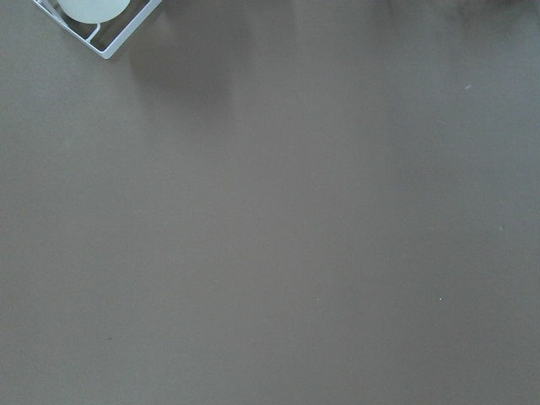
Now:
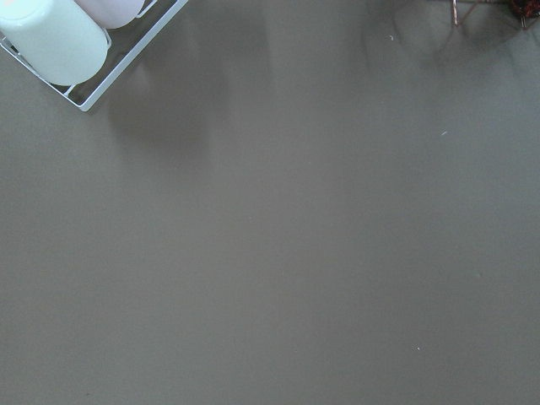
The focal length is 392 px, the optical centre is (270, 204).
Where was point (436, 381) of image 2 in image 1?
[458, 331]
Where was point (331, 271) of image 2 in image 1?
[354, 221]
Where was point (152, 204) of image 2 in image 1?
[174, 152]
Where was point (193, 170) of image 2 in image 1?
[216, 118]
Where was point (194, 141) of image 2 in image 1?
[217, 90]
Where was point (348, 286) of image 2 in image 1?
[370, 236]
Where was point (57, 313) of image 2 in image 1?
[79, 258]
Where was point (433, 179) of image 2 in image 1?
[457, 131]
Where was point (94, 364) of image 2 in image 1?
[116, 309]
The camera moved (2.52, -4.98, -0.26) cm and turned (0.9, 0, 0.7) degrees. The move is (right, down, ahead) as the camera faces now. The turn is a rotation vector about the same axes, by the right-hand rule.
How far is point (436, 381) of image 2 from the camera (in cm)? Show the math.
In image 1: (458, 331)
Lens distortion: small
Corrected for the turn = (458, 331) rotated by (-0.9, 0, -0.7) degrees = (461, 336)
Shift in y = 336 - 381 = -45 px
Pixels from centre = 336 - 204 = 132 px
Depth = (focal length × move down - pixels from centre × move ahead) / shift = (392 × (-4.98) - 132 × (-0.26)) / (-45) = (-1952.16 - (-34.32)) / (-45) = -1917.84 / (-45) = 42.6 cm
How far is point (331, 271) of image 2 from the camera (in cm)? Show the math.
In image 1: (354, 221)
Lens distortion: small
Corrected for the turn = (354, 221) rotated by (-0.9, 0, -0.7) degrees = (354, 226)
Shift in y = 226 - 271 = -45 px
Pixels from centre = 226 - 204 = 22 px
Depth = (focal length × move down - pixels from centre × move ahead) / shift = (392 × (-4.98) - 22 × (-0.26)) / (-45) = (-1952.16 - (-5.72)) / (-45) = -1946.44 / (-45) = 43.3 cm
